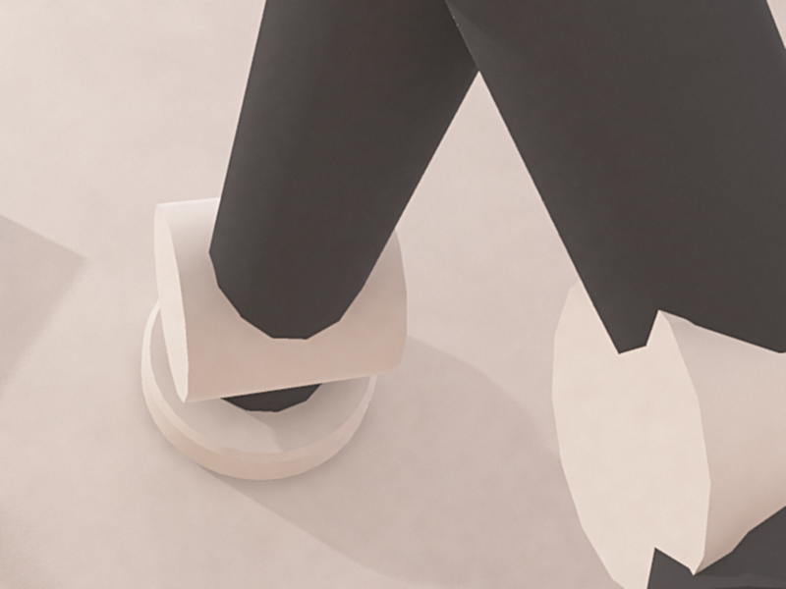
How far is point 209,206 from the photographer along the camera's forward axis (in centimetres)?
68.1

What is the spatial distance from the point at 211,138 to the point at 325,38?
0.470 meters

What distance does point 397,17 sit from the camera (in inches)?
15.73

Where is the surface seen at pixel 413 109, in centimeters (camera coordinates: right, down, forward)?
(0.7, -6.4, 45.4)

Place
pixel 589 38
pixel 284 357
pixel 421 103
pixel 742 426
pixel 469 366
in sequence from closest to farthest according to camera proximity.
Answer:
pixel 589 38, pixel 742 426, pixel 421 103, pixel 284 357, pixel 469 366

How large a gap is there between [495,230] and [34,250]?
0.986 ft

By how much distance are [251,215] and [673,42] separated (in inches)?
10.30

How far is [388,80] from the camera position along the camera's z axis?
0.433m

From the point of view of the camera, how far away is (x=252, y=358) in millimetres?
668

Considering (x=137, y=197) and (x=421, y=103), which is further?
(x=137, y=197)

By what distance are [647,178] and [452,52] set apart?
9.7cm

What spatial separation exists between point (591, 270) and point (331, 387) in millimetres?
400

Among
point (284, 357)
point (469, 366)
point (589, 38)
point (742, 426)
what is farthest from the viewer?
point (469, 366)

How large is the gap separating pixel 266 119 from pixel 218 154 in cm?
39.2

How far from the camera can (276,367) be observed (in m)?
0.679

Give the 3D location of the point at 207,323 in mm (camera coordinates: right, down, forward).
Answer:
(-91, 14, 652)

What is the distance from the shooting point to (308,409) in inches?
29.95

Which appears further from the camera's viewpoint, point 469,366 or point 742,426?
point 469,366

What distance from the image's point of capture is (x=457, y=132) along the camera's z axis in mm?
925

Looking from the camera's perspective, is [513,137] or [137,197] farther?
[137,197]

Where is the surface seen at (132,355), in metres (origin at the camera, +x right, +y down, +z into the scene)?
(-0.157, 0.037, 0.795)

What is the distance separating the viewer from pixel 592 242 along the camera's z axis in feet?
1.234

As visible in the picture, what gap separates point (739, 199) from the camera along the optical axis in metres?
0.357
